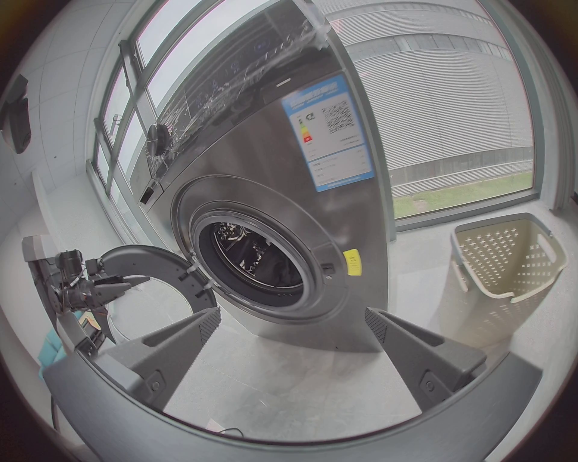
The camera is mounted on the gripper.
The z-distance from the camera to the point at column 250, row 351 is 61.4 cm.
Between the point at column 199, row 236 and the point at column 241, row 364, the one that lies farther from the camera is the point at column 241, row 364.
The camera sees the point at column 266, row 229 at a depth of 24.7 cm.
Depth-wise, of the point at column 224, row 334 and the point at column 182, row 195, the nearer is the point at column 182, row 195.
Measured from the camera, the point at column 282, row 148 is 15.9 cm away.
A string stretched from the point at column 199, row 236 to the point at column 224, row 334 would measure 73.3 cm.
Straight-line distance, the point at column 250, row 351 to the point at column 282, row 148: 82.2 cm.
